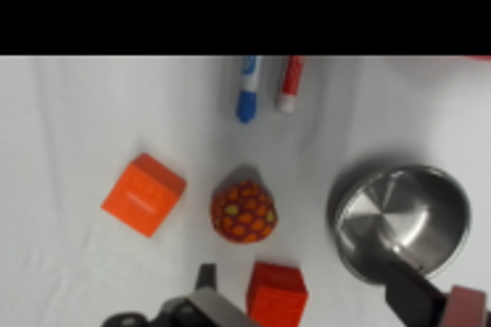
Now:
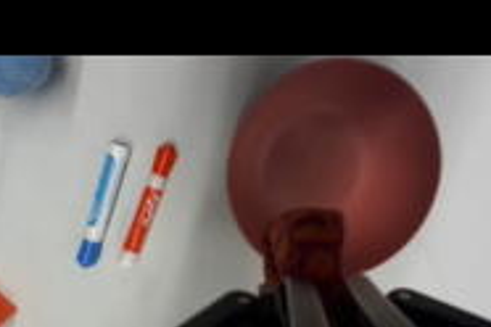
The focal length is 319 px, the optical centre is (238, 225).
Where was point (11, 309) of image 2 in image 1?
[183, 183]
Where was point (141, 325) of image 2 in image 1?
[300, 179]
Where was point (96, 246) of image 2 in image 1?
[253, 97]
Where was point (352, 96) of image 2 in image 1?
out of view
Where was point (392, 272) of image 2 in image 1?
out of view
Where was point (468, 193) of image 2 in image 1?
out of view
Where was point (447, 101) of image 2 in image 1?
out of view
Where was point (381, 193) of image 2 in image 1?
out of view
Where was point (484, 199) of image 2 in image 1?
out of view
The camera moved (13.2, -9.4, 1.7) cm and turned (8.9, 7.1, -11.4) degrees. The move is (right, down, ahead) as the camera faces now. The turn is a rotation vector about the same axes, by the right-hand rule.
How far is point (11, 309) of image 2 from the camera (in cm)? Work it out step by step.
Same point in image 1: (183, 183)
Lens distortion: small
Corrected for the turn = (183, 183) rotated by (-8.9, -7.1, 11.4) degrees = (147, 218)
Parallax in x = 147 - 11 = 136 px
Pixels from centre = 147 - 238 = -91 px
Depth = (focal length * move right - pixels from centre * move ahead) / parallax = (319 * 13.2 - (-91) * 1.7) / 136 = (4210.8 - (-154.7)) / 136 = 4365.5 / 136 = 32.1 cm
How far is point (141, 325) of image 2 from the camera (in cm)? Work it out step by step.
Same point in image 1: (300, 179)
Lens distortion: small
Corrected for the turn = (300, 179) rotated by (-8.9, -7.1, 11.4) degrees = (262, 238)
Parallax in x = 262 - 141 = 121 px
Pixels from centre = 262 - 238 = 24 px
Depth = (focal length * move right - pixels from centre * move ahead) / parallax = (319 * 13.2 - 24 * 1.7) / 121 = (4210.8 - 40.8) / 121 = 4170 / 121 = 34.5 cm
